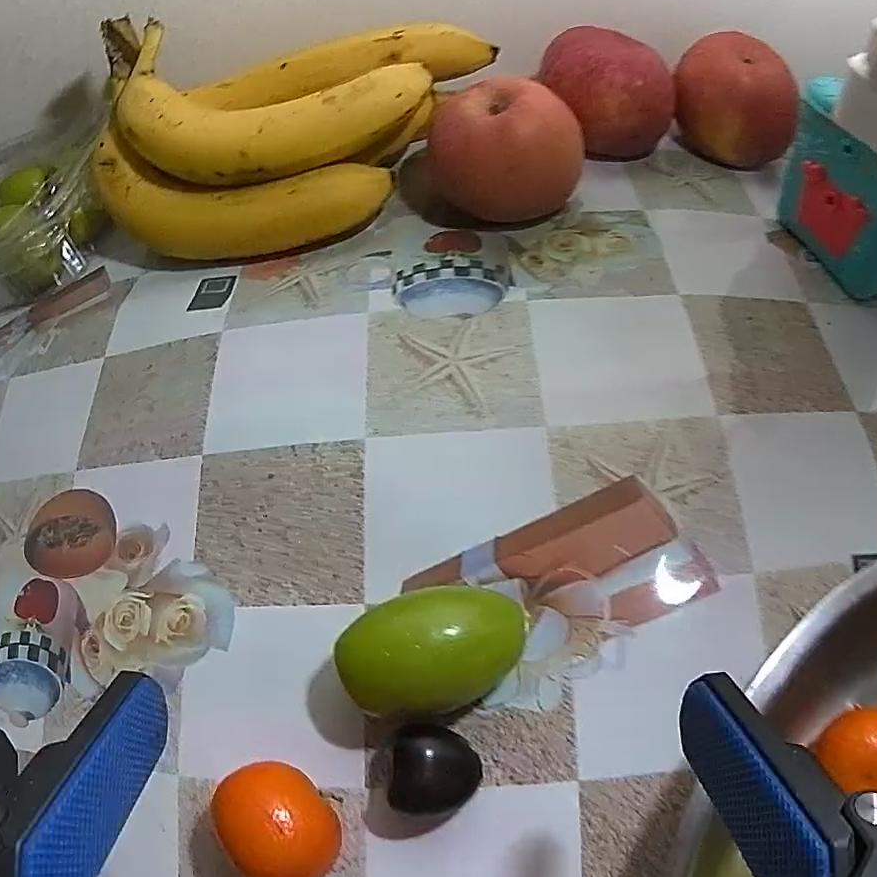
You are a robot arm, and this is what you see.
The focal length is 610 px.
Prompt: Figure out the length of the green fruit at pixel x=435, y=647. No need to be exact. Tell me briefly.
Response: Approximately 54 millimetres.

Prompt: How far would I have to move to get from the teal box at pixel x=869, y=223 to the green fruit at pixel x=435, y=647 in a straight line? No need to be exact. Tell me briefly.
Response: About 250 millimetres.

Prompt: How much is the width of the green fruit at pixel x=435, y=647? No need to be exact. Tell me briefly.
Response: Maybe 35 millimetres.

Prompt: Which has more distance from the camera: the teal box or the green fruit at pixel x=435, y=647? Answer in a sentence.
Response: The farther one is the teal box.

